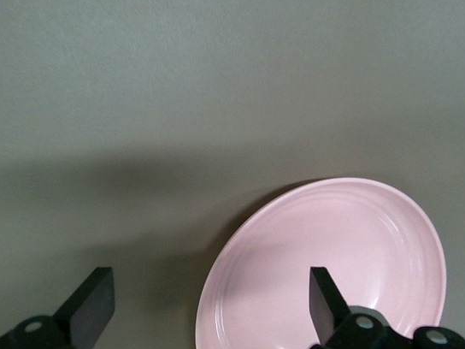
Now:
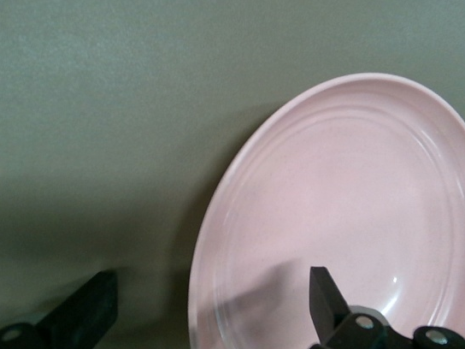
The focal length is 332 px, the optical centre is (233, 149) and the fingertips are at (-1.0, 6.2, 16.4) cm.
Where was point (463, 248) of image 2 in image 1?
[419, 282]
